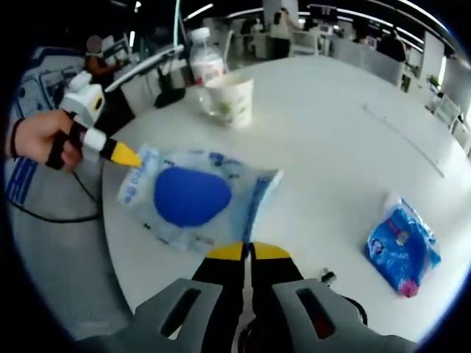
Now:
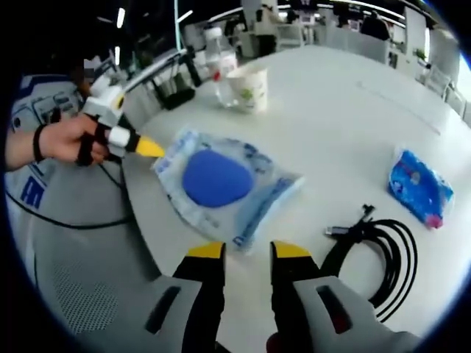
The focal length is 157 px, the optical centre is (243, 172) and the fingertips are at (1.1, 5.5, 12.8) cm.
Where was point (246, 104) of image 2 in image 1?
[224, 117]
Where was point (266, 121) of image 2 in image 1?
[248, 138]
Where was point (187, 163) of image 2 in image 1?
[154, 185]
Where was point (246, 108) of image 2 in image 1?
[225, 122]
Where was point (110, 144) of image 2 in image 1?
[85, 147]
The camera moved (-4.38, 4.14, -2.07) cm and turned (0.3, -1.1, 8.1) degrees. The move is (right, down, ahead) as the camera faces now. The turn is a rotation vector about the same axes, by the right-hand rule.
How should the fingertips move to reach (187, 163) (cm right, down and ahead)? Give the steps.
Same point in image 1: (154, 185)
Lens distortion: too large to triangulate
Depth by eye ≈ 22.9 cm
Right of the camera ≈ -8.6 cm
Down from the camera ≈ -1.3 cm
From the fingertips = (right, down, depth) − fingertips = (-8.6, -1.3, 22.9) − (1.1, 5.5, 12.8) = (-9.7, -6.8, 10.1) cm
Would closing now pinch that exact spot? no
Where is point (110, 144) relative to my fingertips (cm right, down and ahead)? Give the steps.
Same point in image 1: (85, 147)
Lens distortion: too large to triangulate
Depth by eye ≈ 17.6 cm
Right of the camera ≈ -20.7 cm
Down from the camera ≈ -4.3 cm
From the fingertips = (right, down, depth) − fingertips = (-20.7, -4.3, 17.6) − (1.1, 5.5, 12.8) = (-21.8, -9.8, 4.8) cm
Would closing now pinch that exact spot? no
